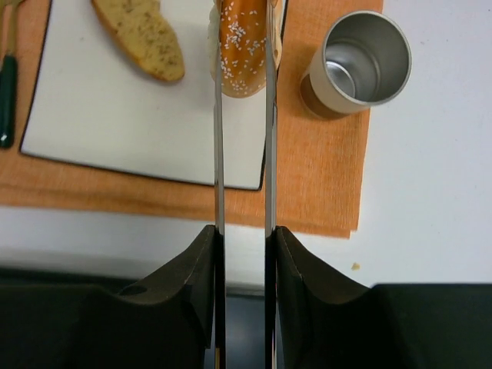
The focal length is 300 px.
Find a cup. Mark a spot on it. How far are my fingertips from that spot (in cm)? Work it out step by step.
Where the fingertips would meet: at (245, 232), depth: about 14.9 cm
Cup: at (359, 68), depth: about 30.3 cm
Ahead = object depth - fingertip depth = 30.3 - 14.9 = 15.4 cm
Right of the fingertips: about 11.1 cm
Down from the fingertips: about -14.2 cm
Total distance = sqrt(ahead^2 + right^2 + down^2) = sqrt(15.4^2 + 11.1^2 + (-14.2)^2) = 23.7 cm
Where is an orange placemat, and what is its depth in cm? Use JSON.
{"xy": [320, 153], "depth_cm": 32.1}
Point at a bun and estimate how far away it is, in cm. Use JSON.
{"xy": [135, 24], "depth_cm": 25.4}
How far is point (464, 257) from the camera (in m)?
0.354
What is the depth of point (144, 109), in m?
0.284
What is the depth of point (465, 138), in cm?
35.7
